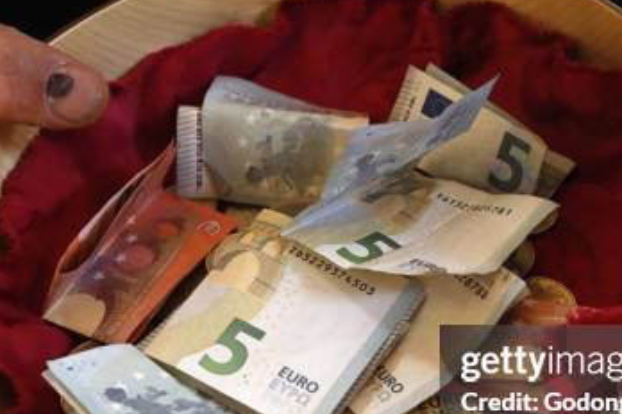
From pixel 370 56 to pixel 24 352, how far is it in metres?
0.27

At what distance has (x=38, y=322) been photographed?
1.61 ft

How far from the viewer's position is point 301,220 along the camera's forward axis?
0.49 meters

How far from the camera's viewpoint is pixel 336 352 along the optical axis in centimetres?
47

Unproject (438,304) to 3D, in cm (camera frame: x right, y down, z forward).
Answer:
(6, 5, 48)

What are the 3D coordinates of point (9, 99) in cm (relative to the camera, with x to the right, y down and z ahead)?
(-15, -5, 49)

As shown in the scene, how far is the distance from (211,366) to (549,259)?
0.18 metres

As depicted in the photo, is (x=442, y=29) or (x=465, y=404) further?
(x=442, y=29)

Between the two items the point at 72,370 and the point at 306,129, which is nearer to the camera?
the point at 72,370

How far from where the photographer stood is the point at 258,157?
55 centimetres

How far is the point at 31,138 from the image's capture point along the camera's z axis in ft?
1.76

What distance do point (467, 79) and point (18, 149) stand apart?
0.84ft

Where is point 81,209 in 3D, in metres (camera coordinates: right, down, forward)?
(-0.13, 0.00, 0.55)

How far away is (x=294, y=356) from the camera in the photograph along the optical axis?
1.55 ft

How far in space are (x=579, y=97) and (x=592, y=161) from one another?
4 cm

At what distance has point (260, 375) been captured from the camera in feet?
1.52

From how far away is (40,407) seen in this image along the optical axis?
0.46m

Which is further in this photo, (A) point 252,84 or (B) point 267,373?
(A) point 252,84

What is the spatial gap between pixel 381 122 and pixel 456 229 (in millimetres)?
108

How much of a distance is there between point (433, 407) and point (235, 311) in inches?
4.4

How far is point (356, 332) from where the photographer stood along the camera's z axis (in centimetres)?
47
